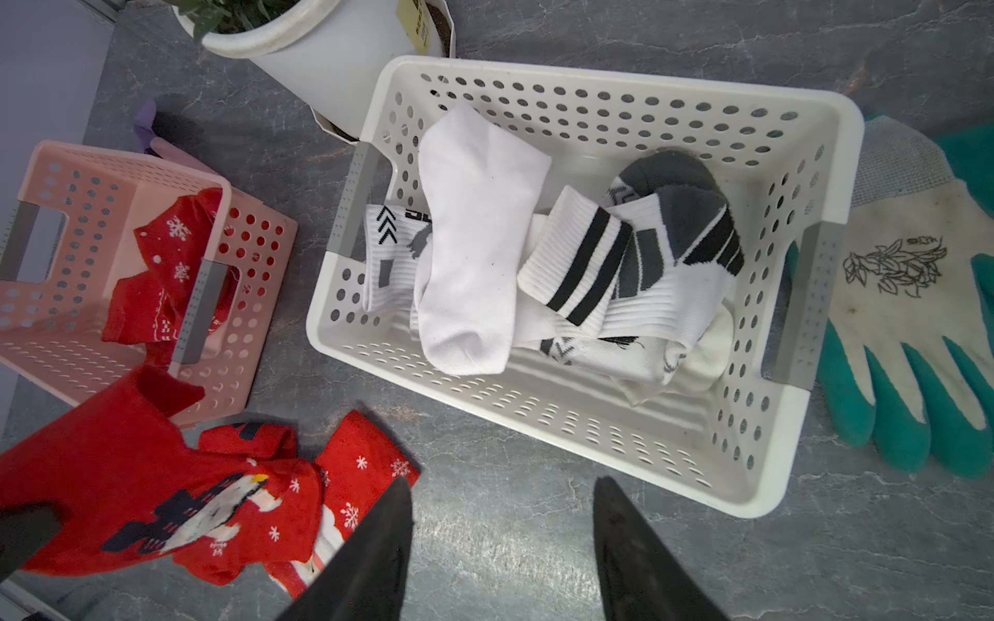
lateral move to align with the glove: 9.3 in right.
forward gripper travel left to the pale yellow tag: 11.1 in.
fingertip centering move for the pale yellow tag: 2.7 in left / 5.6 in up.
side shift to align with the plain white sock located at (481,171): 0.6 in left.
in-hand camera vertical offset from the gripper's centerline to the plain white sock located at (481,171): 2.2 in up.
gripper approach distance the white basket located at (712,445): 4.0 in.
end effector lateral offset to the white basket: 5.3 in right.
